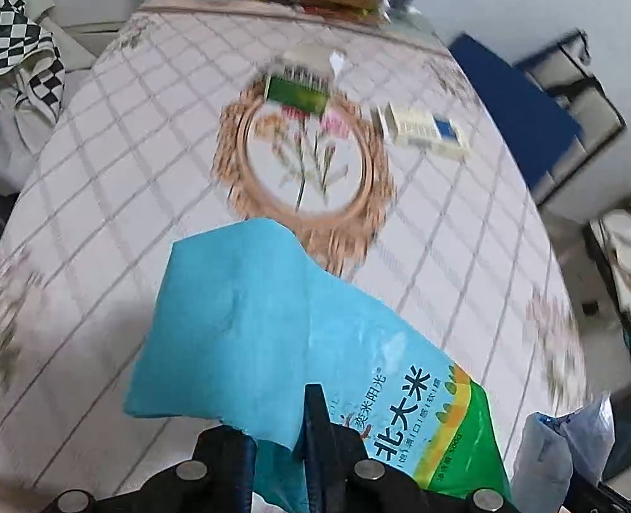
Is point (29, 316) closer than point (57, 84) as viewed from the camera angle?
Yes

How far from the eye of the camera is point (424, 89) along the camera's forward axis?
2.219 feet

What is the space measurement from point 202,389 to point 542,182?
1.184 metres

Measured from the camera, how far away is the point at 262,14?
0.712 meters

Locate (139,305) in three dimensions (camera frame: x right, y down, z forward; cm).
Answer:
(-17.1, 4.6, 34.8)

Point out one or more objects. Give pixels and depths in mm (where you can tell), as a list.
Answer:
- rice bag (274, 346)
- white-and-blue box (425, 131): 591 mm
- green box (301, 93): 525 mm
- table (122, 194): 410 mm

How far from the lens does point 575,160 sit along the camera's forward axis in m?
0.883

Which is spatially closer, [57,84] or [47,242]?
[47,242]

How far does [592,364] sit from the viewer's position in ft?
4.562

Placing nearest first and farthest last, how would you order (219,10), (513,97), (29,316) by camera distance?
(29,316) < (219,10) < (513,97)

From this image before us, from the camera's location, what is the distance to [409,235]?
1.541 ft

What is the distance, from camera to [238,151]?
481 mm

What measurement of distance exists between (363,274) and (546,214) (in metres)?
1.776

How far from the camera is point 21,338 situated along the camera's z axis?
29.7 centimetres

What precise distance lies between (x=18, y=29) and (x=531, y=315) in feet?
4.179

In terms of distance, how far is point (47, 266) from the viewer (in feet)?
1.122

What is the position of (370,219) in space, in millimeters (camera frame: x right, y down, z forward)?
(67, -46, 469)

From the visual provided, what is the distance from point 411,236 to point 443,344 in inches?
5.50
